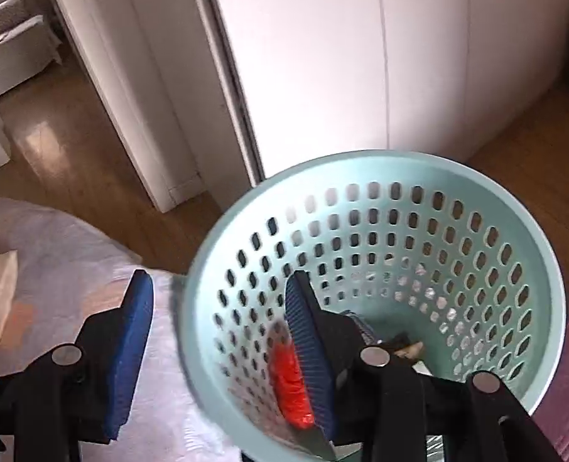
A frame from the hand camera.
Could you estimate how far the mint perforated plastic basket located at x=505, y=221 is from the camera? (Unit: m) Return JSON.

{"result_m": 0.285}

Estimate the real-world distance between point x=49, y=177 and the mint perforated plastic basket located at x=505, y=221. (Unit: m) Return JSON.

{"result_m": 2.132}

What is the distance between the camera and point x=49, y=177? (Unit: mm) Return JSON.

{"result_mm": 1821}

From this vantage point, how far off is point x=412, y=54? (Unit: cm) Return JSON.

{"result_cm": 83.9}

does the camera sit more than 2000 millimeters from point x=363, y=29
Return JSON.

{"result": false}

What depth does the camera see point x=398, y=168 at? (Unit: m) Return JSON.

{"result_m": 0.341}

